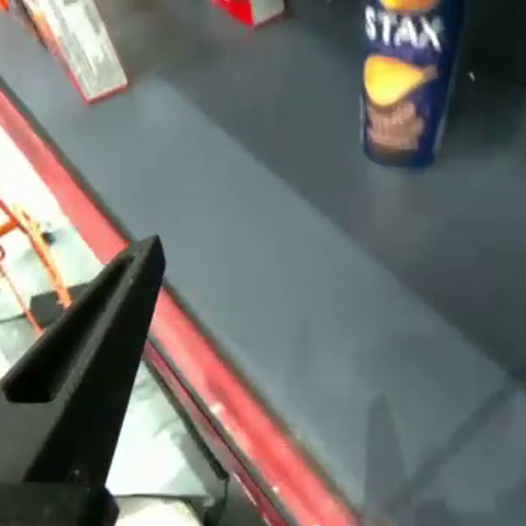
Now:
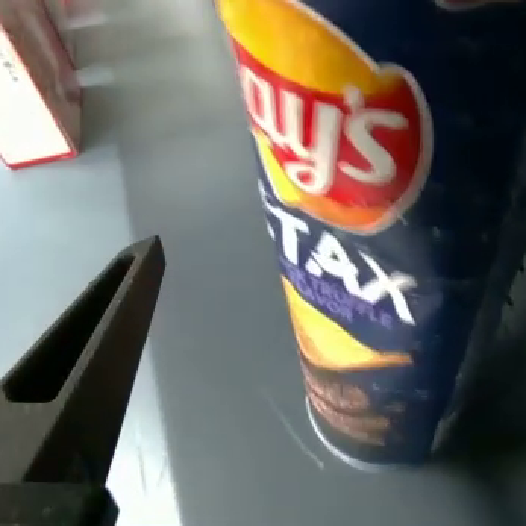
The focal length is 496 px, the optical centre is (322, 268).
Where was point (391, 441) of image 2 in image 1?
[422, 143]
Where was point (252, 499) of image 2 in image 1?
[358, 205]
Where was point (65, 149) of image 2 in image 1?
[124, 81]
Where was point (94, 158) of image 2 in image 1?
[146, 84]
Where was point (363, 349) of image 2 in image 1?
[417, 72]
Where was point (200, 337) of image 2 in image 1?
[287, 153]
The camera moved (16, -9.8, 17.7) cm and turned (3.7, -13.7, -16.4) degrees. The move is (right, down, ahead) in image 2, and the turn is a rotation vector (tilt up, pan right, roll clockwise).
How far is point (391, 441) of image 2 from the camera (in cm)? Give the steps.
Same point in image 1: (422, 143)
Lens distortion: small
With the camera's turn undone = (422, 143) rotated by (-3.7, 13.7, 16.4) degrees = (581, 220)
Disparity in y = 220 - 441 = -221 px
Pixels from centre = 220 - 268 = -48 px
Depth = (focal length × move down - pixels from centre × move ahead) / disparity = (496 × (-9.8) - (-48) × 17.7) / (-221) = (-4860.8 - (-849.6)) / (-221) = -4011.2 / (-221) = 18.2 cm
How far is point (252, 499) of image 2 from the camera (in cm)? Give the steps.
Same point in image 1: (358, 205)
Lens distortion: small
With the camera's turn undone = (358, 205) rotated by (-3.7, 13.7, 16.4) degrees = (492, 265)
Disparity in x = 492 - 252 = 240 px
Pixels from centre = 492 - 322 = 170 px
Depth = (focal length × move right - pixels from centre × move ahead) / disparity = (496 × 16 - 170 × 17.7) / 240 = (7936 - 3009) / 240 = 4927 / 240 = 20.5 cm
